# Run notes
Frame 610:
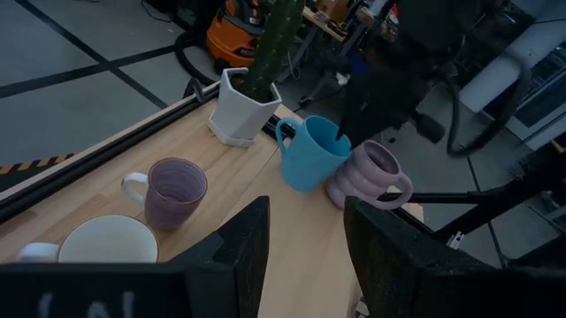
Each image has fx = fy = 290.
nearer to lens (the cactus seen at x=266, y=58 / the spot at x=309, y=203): the spot at x=309, y=203
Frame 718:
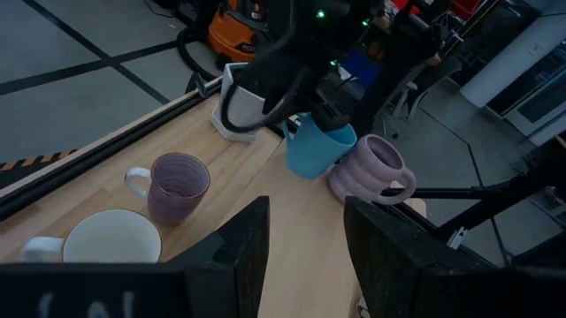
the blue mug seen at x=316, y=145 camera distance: 0.43 meters
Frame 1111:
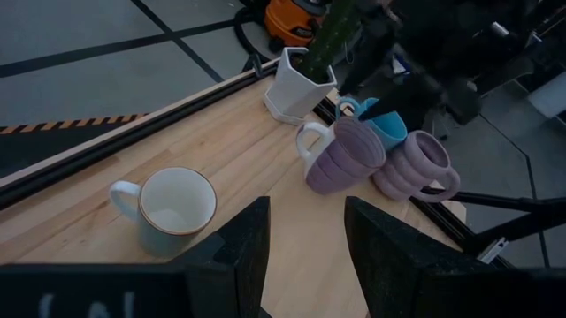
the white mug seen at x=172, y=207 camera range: 0.35 meters
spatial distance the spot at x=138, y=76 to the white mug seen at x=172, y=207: 1.69 meters
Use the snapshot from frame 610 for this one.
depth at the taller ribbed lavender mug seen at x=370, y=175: 0.44 meters
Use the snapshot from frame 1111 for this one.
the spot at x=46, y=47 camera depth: 1.55 meters
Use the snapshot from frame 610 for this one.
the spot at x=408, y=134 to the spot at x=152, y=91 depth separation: 1.69 meters
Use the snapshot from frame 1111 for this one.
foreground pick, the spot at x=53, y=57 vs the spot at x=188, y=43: the spot at x=53, y=57
